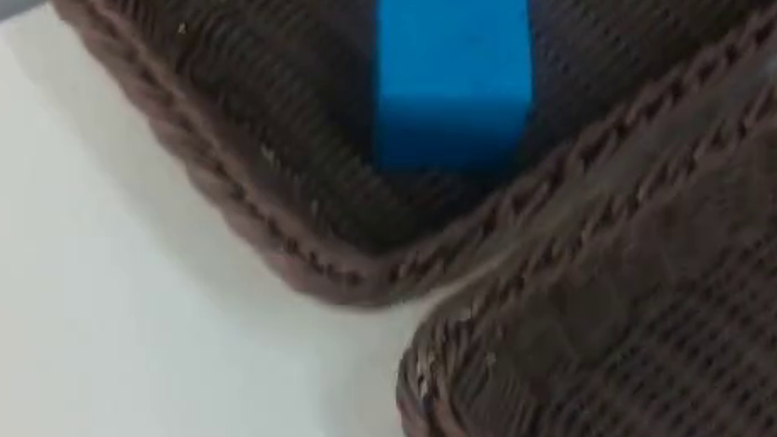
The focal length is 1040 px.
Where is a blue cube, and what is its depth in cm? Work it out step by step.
Pixel: (454, 46)
Edges: (378, 67), (530, 67)
Size in the image = 530 - 378 = 152 px
Physical size ≈ 4.9 cm
Depth = focal length · physical size / size in the image = 1040 · 4.9 / 152 = 33.5 cm
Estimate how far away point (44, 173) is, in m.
0.390
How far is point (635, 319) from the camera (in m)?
0.360
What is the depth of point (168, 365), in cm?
36.5
